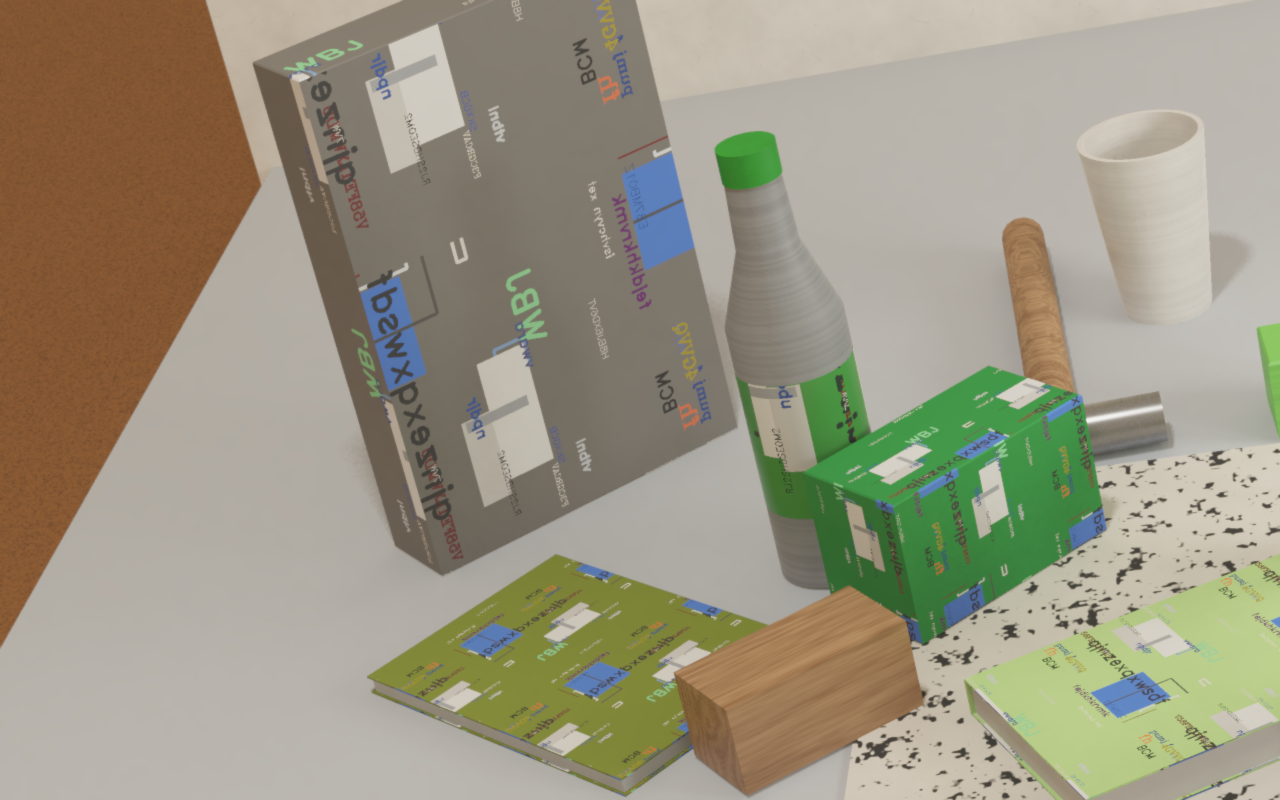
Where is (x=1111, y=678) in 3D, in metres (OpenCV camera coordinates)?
(0.211, 0.125, 1.408)

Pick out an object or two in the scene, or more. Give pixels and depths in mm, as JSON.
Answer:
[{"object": "book", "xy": [568, 671], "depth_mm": 1546}, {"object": "bottle", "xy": [785, 349], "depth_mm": 1521}]

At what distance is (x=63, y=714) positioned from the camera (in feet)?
5.395

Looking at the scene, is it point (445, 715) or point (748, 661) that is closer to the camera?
point (748, 661)

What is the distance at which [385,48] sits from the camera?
1.585m

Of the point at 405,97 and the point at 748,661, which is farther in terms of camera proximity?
the point at 405,97

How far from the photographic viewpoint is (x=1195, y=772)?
4.415 feet

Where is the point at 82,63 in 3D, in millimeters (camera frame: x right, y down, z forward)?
(-945, -571, 5329)

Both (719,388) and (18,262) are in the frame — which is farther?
(18,262)

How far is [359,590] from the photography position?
1.694 metres

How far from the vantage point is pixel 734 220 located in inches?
59.66

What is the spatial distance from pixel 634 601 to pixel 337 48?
319 millimetres

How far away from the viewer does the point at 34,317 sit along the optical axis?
4324 millimetres

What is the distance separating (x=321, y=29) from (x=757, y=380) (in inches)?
32.74

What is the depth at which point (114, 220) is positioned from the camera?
4600 millimetres

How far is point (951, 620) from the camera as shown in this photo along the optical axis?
59.69 inches

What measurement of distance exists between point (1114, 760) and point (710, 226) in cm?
75.4

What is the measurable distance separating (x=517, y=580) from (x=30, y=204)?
324.3cm
